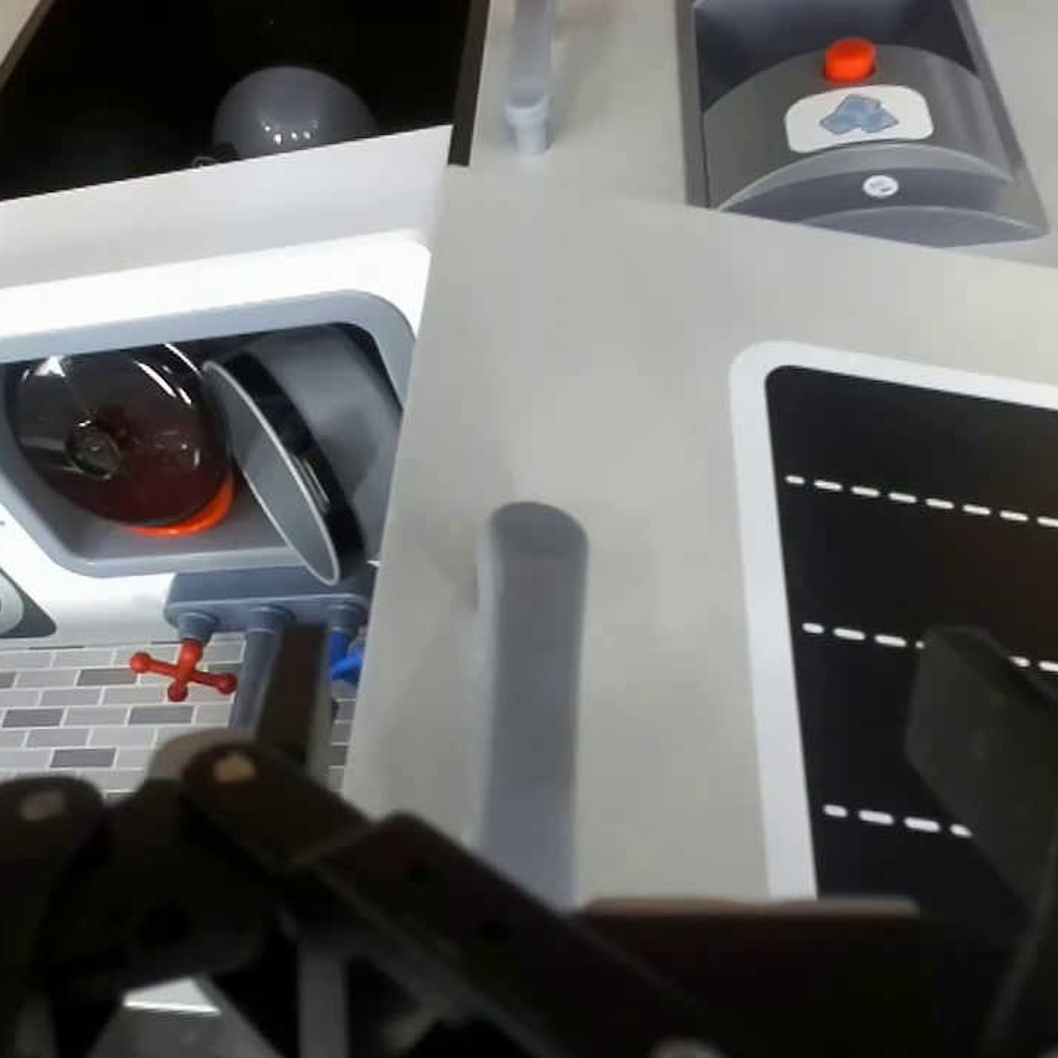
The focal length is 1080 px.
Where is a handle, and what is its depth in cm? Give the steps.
Position in the image: (532, 692)
Edge pixels: (481, 701), (578, 705)
Apparent size = √((578 − 481)² + (705 − 701)²) = 97 px
Real size ≈ 1.5 cm
Distance = focal length × real size ÷ apparent size = 1080 × 1.5 ÷ 97 = 16.7 cm
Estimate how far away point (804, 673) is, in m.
0.212
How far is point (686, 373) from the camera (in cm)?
25.7
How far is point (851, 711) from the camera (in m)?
0.208
